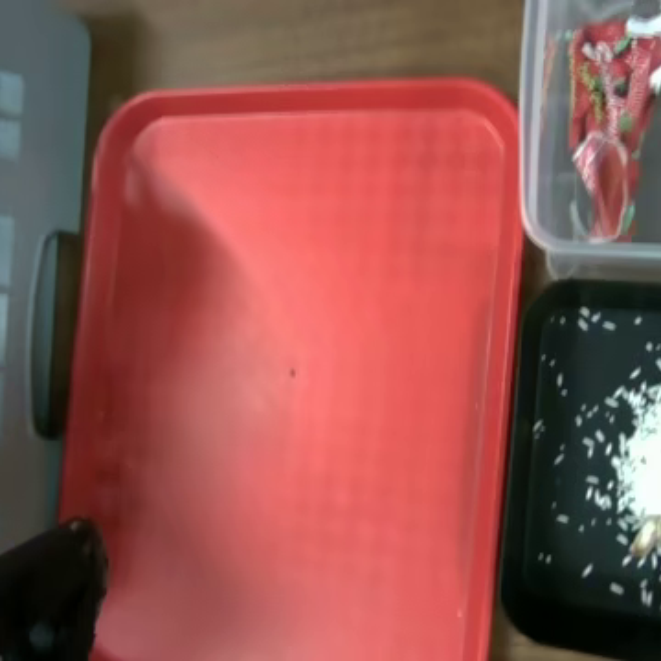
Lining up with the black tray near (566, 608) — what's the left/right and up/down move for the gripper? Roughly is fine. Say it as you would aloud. ten centimetres to the right and twenty-one centimetres down
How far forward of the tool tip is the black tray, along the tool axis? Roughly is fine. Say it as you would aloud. sixteen centimetres
